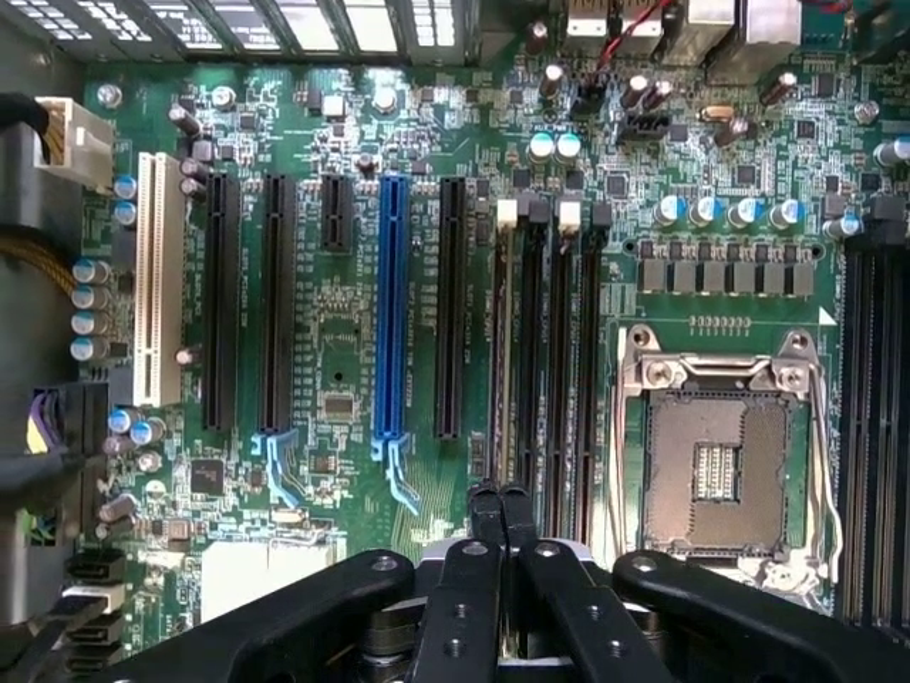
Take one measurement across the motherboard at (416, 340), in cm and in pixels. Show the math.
Actual size: about 26.9 cm
Endpoints: (83, 360), (840, 316)
Size in pixels = sqrt((840 - 83)^2 + (360 - 316)^2) = 758 px
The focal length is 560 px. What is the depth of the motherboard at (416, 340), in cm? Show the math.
Distance = focal length * actual size / size in pixels = 560 * 26.9 / 758 = 19.9 cm
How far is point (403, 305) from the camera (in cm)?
19.5
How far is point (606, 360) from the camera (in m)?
0.198
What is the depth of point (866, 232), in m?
0.186
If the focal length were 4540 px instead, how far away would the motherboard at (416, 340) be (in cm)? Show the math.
Distance = focal length * actual size / size in pixels = 4540 * 26.9 / 758 = 161.1 cm
